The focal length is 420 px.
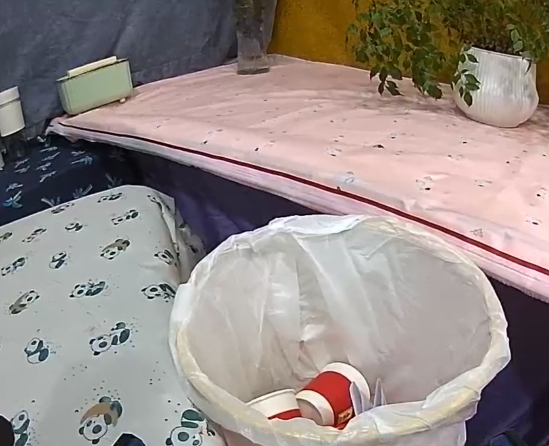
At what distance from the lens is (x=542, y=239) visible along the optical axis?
0.313 m

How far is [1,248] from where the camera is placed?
1.592ft

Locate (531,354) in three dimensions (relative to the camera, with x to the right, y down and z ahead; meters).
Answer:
(0.362, 0.171, 0.493)

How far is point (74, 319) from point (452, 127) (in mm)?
594

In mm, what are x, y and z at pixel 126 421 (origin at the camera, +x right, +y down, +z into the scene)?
(-98, 120, 235)

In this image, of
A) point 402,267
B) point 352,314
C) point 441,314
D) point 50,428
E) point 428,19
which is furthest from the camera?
point 428,19

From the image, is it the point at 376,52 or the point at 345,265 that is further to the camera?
the point at 376,52

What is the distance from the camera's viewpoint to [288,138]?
1.837 feet

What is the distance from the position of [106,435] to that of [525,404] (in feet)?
1.974

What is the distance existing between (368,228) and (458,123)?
38.3cm

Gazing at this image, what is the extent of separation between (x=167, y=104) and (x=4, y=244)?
531mm

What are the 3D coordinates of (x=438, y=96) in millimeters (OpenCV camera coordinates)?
(280, -240, 694)

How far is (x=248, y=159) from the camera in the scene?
0.529 meters

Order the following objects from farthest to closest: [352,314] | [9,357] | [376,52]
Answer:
[376,52] > [352,314] > [9,357]

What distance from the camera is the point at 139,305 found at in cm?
33.9

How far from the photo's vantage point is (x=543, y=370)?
19.24 inches

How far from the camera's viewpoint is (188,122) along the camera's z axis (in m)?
0.675

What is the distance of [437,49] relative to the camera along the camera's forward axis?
66.1 cm

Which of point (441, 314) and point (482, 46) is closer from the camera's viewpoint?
point (441, 314)

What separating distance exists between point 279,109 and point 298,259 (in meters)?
0.428

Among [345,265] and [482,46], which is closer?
[345,265]

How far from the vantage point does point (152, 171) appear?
962 mm

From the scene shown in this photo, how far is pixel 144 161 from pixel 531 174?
79.4 centimetres
